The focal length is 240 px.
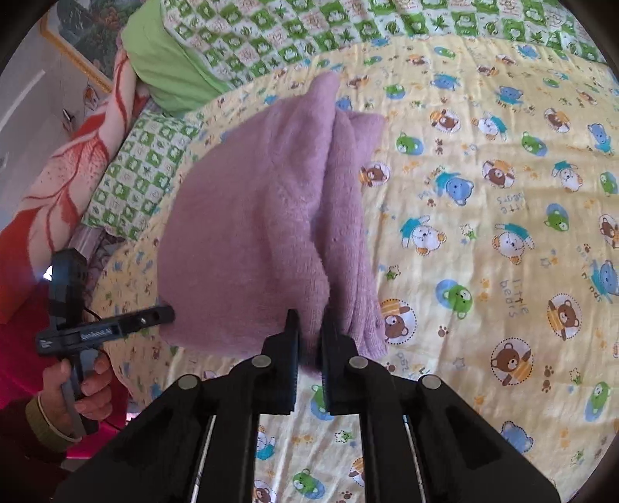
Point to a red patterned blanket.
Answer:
(65, 174)

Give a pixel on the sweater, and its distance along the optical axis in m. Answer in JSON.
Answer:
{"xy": [263, 216], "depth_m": 0.165}

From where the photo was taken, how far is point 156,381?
9.36 inches

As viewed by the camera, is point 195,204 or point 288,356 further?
point 195,204

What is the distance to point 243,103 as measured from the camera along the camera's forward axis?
38.7cm

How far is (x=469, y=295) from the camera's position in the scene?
13.6cm

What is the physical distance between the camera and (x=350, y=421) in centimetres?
13.6

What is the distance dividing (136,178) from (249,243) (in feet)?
1.641

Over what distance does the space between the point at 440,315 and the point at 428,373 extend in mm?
40

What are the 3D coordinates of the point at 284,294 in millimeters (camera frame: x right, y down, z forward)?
(-13, 22, 135)

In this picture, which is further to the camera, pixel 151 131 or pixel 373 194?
pixel 151 131

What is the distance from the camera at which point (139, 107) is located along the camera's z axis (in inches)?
18.55

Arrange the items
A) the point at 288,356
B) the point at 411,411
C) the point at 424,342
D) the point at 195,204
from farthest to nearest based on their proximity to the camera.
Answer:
the point at 195,204 → the point at 424,342 → the point at 288,356 → the point at 411,411

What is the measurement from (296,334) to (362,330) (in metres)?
0.048

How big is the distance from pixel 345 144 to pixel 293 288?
0.370ft

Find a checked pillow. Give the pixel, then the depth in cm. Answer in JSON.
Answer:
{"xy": [135, 174], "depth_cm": 44.4}

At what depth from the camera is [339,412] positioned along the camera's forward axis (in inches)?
2.63

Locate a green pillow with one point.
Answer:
[166, 65]

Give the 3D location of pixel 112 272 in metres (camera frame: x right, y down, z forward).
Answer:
(-0.516, 0.045, 0.473)

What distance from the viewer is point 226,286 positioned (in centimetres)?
17.3

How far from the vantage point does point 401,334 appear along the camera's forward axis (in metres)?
0.149
